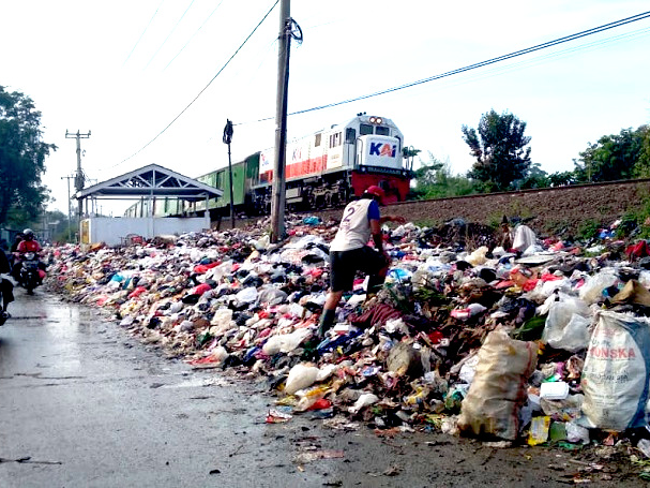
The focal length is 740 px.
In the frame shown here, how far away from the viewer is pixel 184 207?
4149 centimetres

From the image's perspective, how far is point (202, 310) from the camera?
10.2 m

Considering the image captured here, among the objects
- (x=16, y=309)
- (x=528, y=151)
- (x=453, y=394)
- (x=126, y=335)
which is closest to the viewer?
(x=453, y=394)

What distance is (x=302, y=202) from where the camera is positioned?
27.9 m

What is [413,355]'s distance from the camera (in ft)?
18.5

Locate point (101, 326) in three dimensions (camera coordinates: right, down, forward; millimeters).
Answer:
(-3309, 1220, 10999)

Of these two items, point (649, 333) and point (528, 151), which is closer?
point (649, 333)

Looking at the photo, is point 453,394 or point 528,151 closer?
point 453,394

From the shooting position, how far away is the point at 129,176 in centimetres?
2775

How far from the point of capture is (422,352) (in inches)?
228

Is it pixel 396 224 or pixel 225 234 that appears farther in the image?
pixel 225 234

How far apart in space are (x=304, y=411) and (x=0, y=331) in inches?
246

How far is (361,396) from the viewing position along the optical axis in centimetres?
542

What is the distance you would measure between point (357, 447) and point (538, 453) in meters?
1.07

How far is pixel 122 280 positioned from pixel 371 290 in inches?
367

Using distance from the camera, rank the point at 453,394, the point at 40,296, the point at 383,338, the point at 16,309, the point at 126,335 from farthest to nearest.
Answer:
1. the point at 40,296
2. the point at 16,309
3. the point at 126,335
4. the point at 383,338
5. the point at 453,394

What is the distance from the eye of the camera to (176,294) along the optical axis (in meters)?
11.9

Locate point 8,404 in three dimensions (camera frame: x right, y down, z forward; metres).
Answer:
(-2.46, 1.25, 5.78)

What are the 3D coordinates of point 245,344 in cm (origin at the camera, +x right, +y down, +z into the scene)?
(-85, 109, 799)

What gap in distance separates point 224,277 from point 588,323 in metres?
7.24

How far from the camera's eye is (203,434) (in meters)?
4.86

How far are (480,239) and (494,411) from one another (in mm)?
8398

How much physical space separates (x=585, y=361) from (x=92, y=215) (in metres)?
28.4
